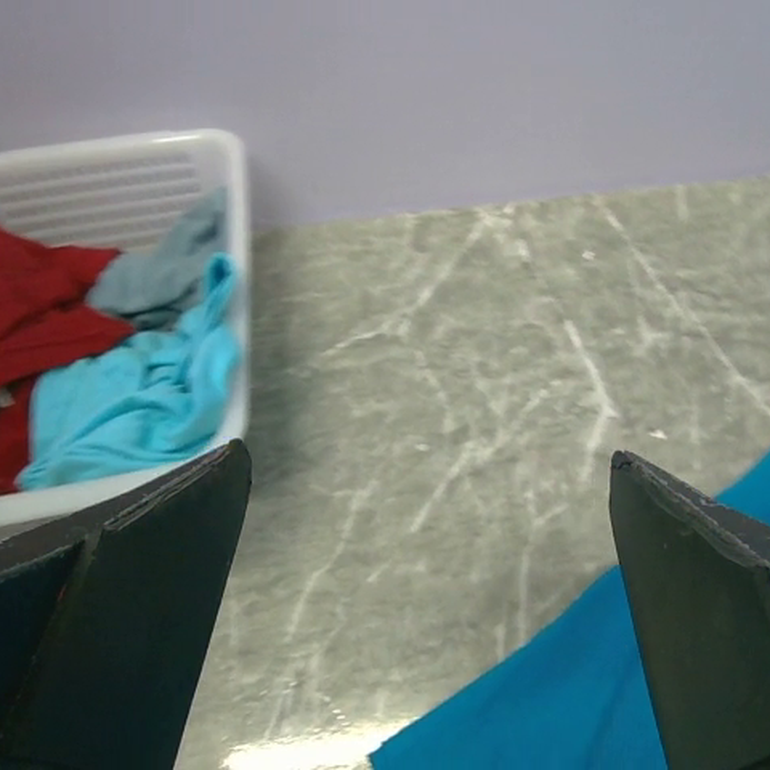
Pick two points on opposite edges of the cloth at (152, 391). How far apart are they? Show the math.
Actual size ≈ 14.8 cm
Opposite edges: (19, 484), (234, 335)
Size in pixels = √((234 − 19)² + (484 − 335)²) = 262 px
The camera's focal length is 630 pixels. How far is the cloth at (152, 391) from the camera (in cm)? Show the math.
Depth = focal length × actual size / size in pixels = 630 × 14.8 / 262 = 35.6 cm
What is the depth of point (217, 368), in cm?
35.9
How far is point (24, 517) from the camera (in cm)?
32.8
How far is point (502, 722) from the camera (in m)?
0.356
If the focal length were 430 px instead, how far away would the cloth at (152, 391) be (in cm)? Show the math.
Depth = focal length × actual size / size in pixels = 430 × 14.8 / 262 = 24.3 cm
